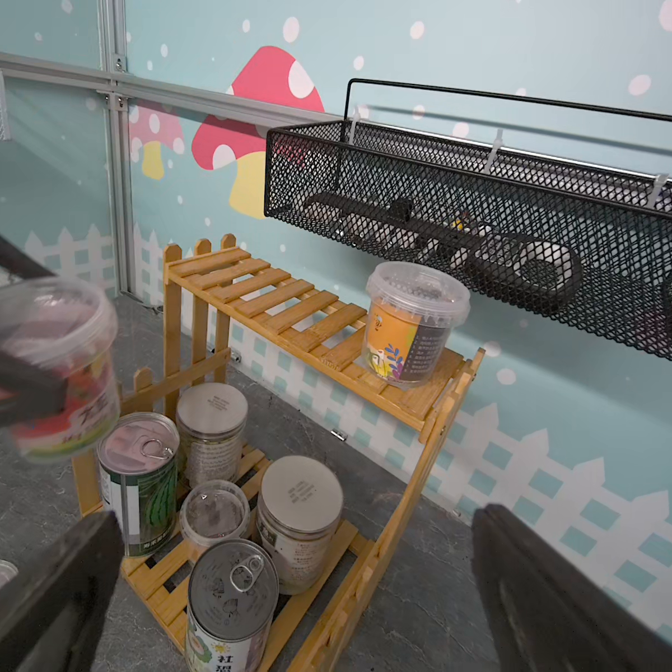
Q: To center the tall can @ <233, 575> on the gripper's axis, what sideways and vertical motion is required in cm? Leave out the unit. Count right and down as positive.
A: -5.4, +23.3
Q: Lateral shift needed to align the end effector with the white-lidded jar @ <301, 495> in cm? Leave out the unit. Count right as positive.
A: +0.4
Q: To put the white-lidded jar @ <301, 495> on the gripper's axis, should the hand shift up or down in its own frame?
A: down
